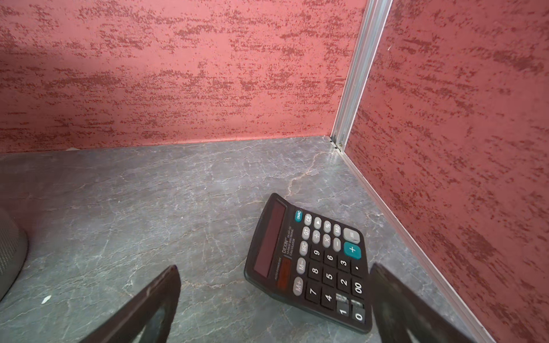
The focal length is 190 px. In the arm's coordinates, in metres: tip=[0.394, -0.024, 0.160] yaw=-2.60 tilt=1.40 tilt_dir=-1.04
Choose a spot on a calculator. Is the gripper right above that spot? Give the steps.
Calculator: at (306, 261)
Where the gripper would land: below the image
Offset right in the image ≈ 0.049 m
Offset up in the image ≈ 0.076 m
Image right, in the arm's axes = (cos(yaw), sin(yaw)) = (cos(-2.60), sin(-2.60)) = (-0.857, -0.516)
Image up, in the arm's axes = (-sin(yaw), cos(yaw)) = (0.516, -0.857)
Move = offset right · image right + offset up · image up = 0.049 · (-0.857, -0.516) + 0.076 · (0.516, -0.857) = (-0.003, -0.090) m
Target = tip + move = (0.394, -0.024) + (-0.003, -0.090) = (0.391, -0.114) m
Distance to move = √((-0.003)² + (-0.090)²) = 0.090 m
Lined up (within 0.02 m)? 0.090 ≥ 0.02, so no
